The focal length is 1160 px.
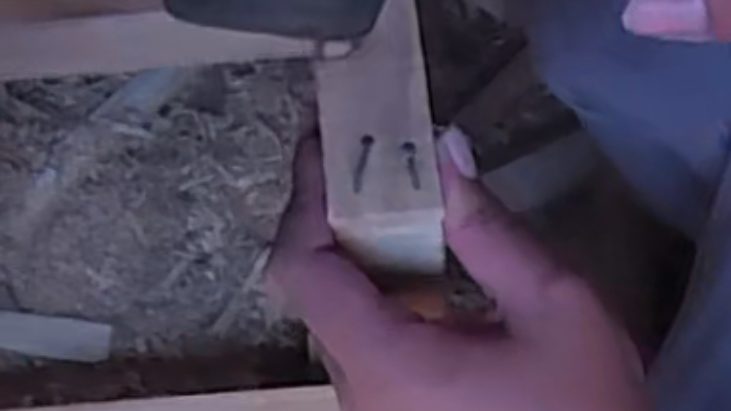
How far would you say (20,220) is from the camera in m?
0.776

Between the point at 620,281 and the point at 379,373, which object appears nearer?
the point at 379,373

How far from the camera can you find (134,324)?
2.476 ft

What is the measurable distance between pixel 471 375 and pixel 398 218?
0.057m

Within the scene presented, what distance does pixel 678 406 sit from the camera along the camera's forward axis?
47.6cm

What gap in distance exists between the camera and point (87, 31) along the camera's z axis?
72.3 cm

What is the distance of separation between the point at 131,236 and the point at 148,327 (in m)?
0.066

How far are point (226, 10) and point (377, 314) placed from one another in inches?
5.07

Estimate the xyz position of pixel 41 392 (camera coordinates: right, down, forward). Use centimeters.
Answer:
(-20.9, 12.1, 73.6)

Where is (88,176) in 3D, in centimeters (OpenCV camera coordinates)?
(-19.0, -2.0, 78.6)

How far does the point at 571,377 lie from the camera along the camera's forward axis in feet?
1.187

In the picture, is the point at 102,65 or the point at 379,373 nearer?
the point at 379,373

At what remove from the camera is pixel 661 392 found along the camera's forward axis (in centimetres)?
48.2

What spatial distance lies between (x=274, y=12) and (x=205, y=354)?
0.493 meters

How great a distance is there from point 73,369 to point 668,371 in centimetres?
40.9

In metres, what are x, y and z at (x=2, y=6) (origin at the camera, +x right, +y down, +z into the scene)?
(-0.220, -0.121, 0.690)

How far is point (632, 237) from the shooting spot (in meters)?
0.739

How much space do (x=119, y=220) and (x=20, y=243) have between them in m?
0.069

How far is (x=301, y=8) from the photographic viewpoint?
0.910 feet

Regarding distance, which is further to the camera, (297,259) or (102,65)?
(102,65)

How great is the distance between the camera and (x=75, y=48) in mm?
737
